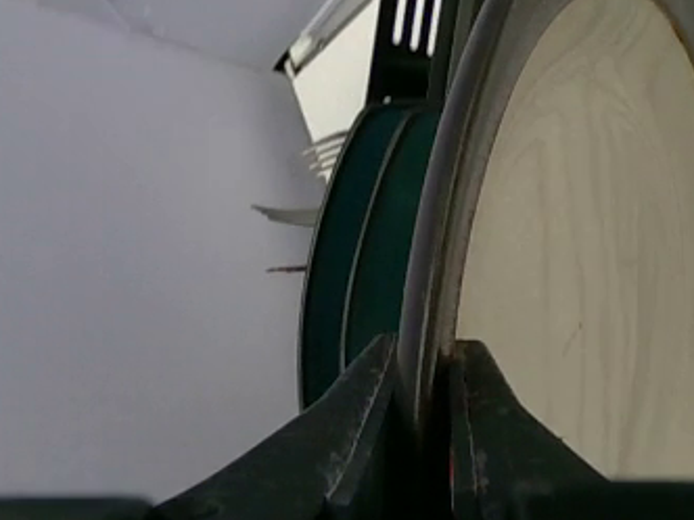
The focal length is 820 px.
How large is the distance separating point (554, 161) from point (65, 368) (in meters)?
0.363

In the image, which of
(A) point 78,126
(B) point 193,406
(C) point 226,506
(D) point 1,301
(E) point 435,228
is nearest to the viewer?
(C) point 226,506

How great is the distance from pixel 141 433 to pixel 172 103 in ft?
0.864

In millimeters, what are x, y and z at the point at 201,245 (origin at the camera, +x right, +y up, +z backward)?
(-98, 10, -582)

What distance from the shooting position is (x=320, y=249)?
359mm

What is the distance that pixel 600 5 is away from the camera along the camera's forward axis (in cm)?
18.5

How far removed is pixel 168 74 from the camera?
0.645 m

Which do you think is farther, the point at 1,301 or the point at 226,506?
the point at 1,301

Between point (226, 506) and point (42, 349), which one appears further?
point (42, 349)

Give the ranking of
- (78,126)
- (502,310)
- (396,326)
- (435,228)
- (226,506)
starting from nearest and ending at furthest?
(226,506) < (435,228) < (502,310) < (396,326) < (78,126)

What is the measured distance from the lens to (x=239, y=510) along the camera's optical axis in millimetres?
74

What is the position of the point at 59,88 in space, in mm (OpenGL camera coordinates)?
(-188, 114, -569)

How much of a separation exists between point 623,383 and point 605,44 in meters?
0.089

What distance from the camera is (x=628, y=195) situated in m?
0.205

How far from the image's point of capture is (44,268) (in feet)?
1.628

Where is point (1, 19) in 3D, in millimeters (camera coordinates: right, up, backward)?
(-223, 157, -565)

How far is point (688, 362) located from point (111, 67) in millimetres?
490

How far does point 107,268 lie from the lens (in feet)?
1.718

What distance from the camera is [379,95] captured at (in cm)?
44.2

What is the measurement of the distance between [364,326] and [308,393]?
0.141 ft

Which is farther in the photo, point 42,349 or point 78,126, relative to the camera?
point 78,126

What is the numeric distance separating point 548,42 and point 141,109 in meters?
0.479

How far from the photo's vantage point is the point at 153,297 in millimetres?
535
